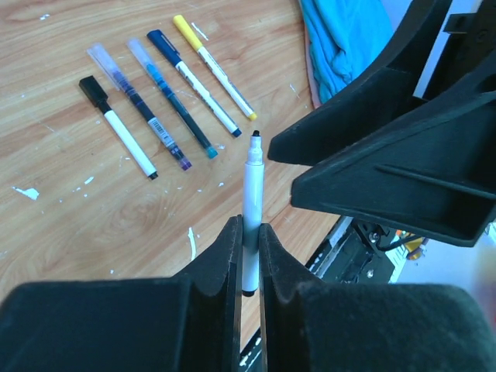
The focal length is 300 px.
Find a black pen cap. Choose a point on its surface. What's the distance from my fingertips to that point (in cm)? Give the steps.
Where the fingertips would meet: pixel (251, 226), depth ≈ 14.9 cm
Black pen cap: pixel (95, 93), depth ≈ 26.1 cm
Ahead = object depth - fingertip depth = 26.1 - 14.9 = 11.2 cm
Right of the fingertips ≈ -13.6 cm
Down from the fingertips ≈ -10.1 cm
Distance = √(ahead² + right² + down²) = √(11.2² + (-13.6)² + (-10.1)²) = 20.3 cm
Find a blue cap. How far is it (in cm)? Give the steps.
Pixel: (156, 36)
Edge pixels: (151, 31), (179, 62)
Apparent size = √((179 - 151)² + (62 - 31)²) = 42 px
Physical size ≈ 4.1 cm
Distance = focal length × physical size / apparent size = 300 × 4.1 / 42 = 29.3 cm
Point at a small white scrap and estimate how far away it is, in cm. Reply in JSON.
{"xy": [32, 193], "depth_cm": 22.8}
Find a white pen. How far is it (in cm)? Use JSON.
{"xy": [253, 166], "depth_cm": 13.2}
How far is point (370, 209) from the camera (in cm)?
12.9
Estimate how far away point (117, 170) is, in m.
0.267
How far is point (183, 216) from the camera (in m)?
0.290
